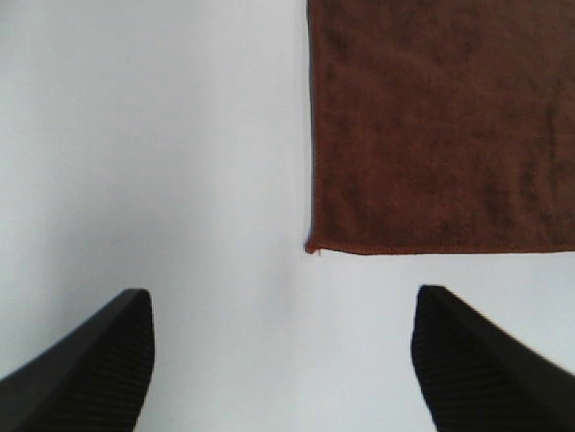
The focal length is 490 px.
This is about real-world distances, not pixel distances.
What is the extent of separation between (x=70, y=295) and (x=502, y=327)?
26.2 cm

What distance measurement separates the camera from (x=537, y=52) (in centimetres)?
36.5

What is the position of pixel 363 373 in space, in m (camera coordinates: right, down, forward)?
(0.043, 0.090, 0.285)

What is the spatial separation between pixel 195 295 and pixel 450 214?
0.171 meters

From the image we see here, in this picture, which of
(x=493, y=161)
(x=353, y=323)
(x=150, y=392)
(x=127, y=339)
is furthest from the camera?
(x=493, y=161)

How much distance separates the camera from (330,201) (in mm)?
286

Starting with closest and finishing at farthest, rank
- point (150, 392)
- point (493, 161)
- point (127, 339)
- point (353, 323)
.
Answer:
point (127, 339) → point (150, 392) → point (353, 323) → point (493, 161)

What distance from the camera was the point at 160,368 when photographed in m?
0.243

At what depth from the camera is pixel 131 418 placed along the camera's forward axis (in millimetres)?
107

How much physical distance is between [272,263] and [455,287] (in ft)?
0.408

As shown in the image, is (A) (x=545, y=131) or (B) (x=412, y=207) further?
(A) (x=545, y=131)

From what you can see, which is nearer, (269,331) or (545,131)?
(269,331)

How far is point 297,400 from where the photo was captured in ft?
0.881

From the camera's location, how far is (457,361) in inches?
3.88

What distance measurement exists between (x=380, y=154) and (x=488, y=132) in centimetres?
8.9

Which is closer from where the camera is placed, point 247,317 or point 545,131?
point 247,317

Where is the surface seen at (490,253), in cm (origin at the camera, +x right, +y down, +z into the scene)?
(13.3, 2.5, 32.8)

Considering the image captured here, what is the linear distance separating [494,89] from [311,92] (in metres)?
0.141

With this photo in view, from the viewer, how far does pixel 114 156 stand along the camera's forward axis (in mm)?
244

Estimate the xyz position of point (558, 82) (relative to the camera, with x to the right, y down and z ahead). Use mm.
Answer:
(203, -100, 369)

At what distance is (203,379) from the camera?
0.820 ft

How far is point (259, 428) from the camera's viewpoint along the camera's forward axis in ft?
0.851

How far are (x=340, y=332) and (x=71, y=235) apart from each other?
152 mm
